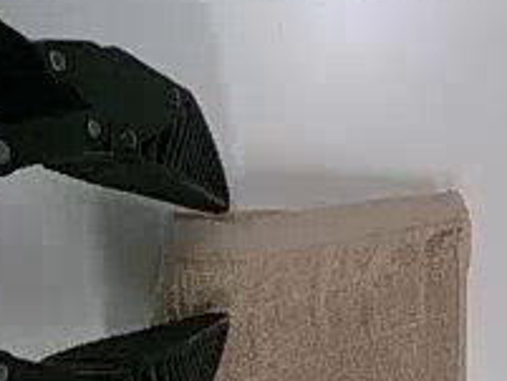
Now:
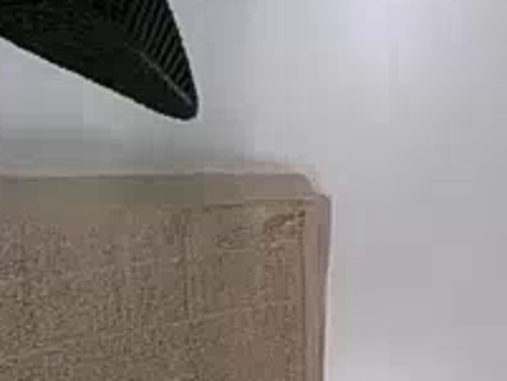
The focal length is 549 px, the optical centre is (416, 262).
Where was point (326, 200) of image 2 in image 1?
moved
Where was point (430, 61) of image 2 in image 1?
out of view
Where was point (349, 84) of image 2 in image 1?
out of view
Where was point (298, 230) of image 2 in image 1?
moved
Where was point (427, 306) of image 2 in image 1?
[506, 151]
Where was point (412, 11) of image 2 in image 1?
out of view
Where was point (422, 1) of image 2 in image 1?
out of view
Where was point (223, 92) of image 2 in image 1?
out of view
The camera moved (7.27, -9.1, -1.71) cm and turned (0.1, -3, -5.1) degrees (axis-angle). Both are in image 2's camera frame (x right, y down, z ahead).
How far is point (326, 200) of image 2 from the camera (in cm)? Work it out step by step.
Match in image 1: it moved, so can't triangulate
Depth by eye: about 30.3 cm
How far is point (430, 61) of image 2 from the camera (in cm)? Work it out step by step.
Match in image 1: out of view, so can't triangulate
Depth by eye: about 32.8 cm
